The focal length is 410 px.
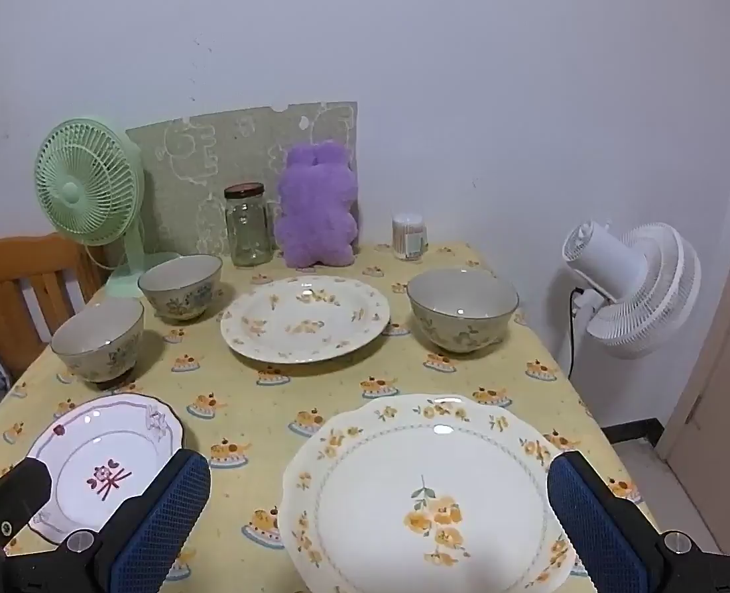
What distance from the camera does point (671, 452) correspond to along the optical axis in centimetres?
102.4

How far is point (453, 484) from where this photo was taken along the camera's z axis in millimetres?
288

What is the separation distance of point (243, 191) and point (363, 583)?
1.984 feet

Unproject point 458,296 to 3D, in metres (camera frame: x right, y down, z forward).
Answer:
(0.114, -0.001, 0.492)

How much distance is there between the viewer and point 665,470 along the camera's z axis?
1.02m

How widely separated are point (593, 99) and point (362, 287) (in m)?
0.63

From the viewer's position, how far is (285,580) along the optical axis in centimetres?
22.1

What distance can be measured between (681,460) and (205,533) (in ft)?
4.64

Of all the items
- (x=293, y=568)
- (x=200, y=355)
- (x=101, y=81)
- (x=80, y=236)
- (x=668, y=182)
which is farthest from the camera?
(x=668, y=182)

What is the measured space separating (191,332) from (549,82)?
772 millimetres

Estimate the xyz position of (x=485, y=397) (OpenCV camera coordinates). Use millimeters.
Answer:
(120, 100, 388)

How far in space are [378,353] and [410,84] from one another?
502 millimetres

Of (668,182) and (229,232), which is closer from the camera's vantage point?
(229,232)

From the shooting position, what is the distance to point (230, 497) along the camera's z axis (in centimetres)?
28.5

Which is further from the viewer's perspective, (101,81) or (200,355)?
(101,81)

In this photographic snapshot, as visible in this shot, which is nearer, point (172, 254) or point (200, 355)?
point (200, 355)

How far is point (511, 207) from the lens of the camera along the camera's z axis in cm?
78.5

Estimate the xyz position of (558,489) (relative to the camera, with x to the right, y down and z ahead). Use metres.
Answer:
(0.052, 0.051, 0.092)

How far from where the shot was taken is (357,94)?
2.218ft

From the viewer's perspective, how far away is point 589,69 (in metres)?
0.65

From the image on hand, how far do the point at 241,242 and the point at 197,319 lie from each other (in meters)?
0.19

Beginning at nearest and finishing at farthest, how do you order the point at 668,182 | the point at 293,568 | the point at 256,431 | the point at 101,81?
the point at 293,568
the point at 256,431
the point at 101,81
the point at 668,182

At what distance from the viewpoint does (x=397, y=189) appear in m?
0.76
